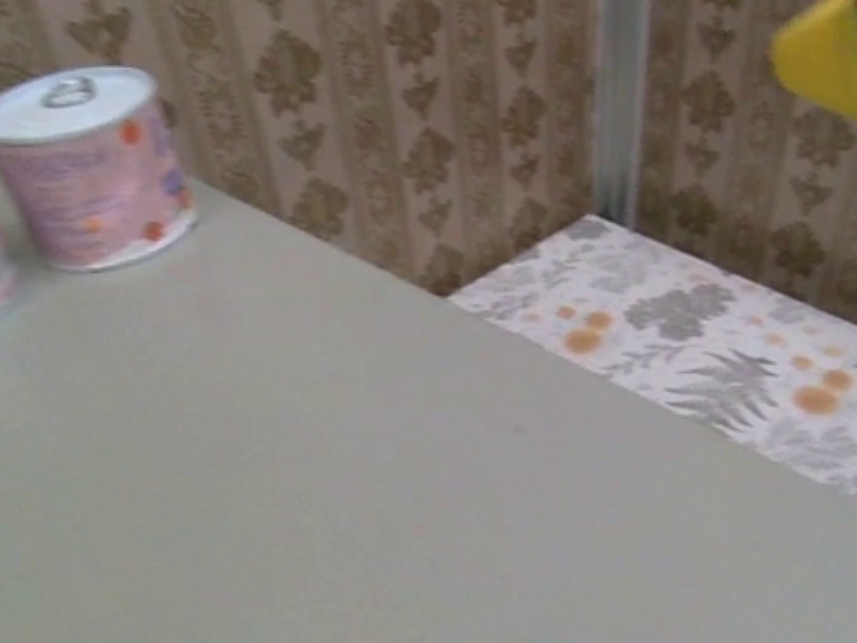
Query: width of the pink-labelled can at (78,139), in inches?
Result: 2.7
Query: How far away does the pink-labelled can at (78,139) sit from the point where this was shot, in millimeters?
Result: 314
